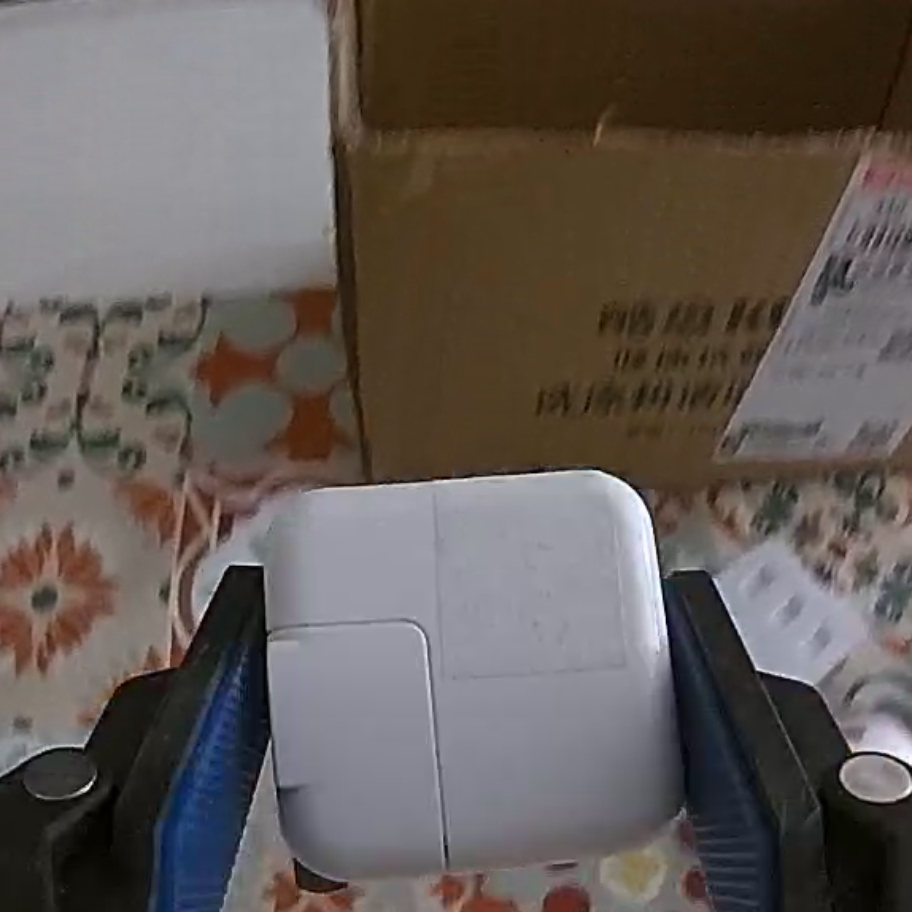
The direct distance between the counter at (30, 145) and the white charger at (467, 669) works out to 47.4 cm.
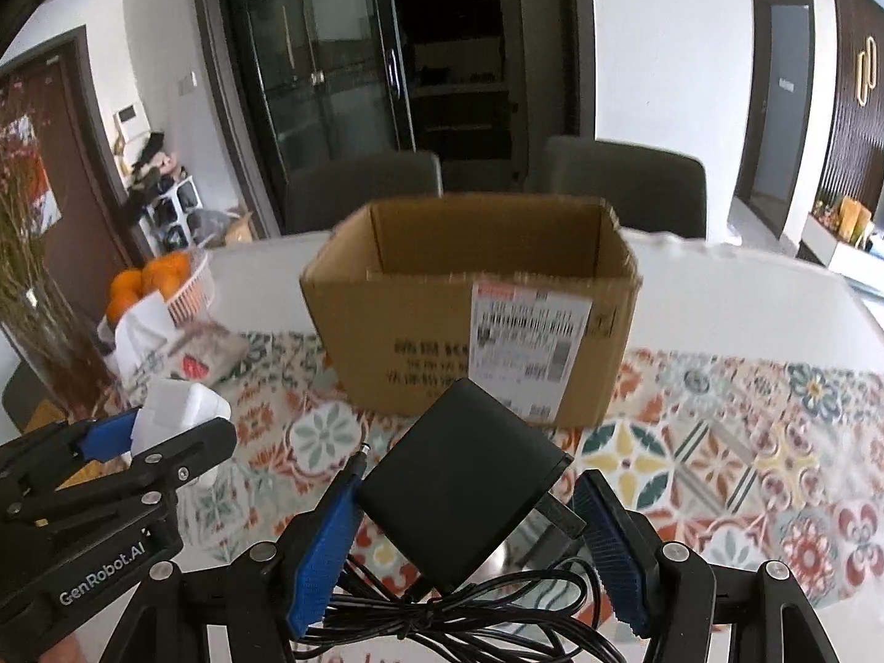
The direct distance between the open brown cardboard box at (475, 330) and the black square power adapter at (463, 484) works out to 16.7 cm.
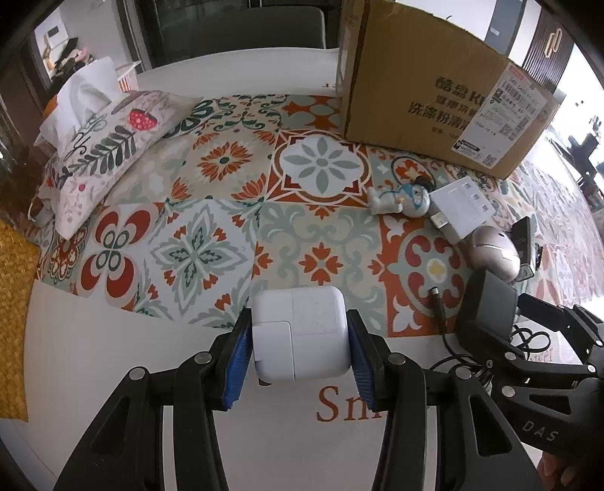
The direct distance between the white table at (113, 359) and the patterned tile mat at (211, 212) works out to 14.8 cm.
